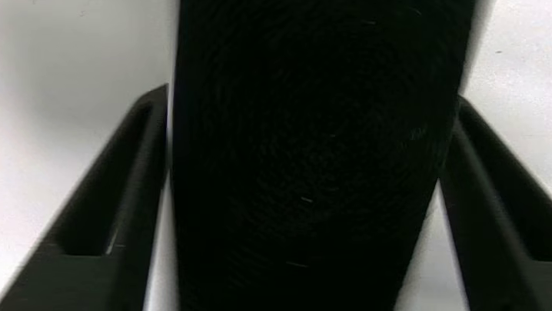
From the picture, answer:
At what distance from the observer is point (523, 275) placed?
0.262ft

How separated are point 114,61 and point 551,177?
0.388 feet

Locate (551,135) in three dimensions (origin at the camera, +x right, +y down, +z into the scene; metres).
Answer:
(0.071, -0.005, 0.131)

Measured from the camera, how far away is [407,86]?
0.301ft

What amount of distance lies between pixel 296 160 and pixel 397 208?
2.3cm

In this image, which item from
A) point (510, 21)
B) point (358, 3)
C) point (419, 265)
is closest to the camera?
point (358, 3)

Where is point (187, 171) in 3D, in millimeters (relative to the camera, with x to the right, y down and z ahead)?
(-18, 3, 99)

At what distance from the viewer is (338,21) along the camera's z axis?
0.285 feet

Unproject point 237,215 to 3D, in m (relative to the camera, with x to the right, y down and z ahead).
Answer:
(-0.008, 0.012, 0.102)

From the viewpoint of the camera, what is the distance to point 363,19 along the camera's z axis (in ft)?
0.285

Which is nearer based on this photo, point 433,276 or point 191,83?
point 191,83

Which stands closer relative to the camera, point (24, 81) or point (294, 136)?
point (294, 136)

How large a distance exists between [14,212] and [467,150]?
0.403 feet

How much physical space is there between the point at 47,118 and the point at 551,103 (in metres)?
0.130

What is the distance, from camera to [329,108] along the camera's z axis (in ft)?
0.306

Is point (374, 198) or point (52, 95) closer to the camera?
point (374, 198)

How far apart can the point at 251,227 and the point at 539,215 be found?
0.174ft

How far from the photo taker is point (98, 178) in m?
0.093

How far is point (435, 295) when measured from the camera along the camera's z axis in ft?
0.508

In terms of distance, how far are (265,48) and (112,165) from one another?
38 mm

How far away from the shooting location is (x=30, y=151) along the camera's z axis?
5.25 inches

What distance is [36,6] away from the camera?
0.116 metres

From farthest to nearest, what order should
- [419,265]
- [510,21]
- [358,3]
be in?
[419,265]
[510,21]
[358,3]
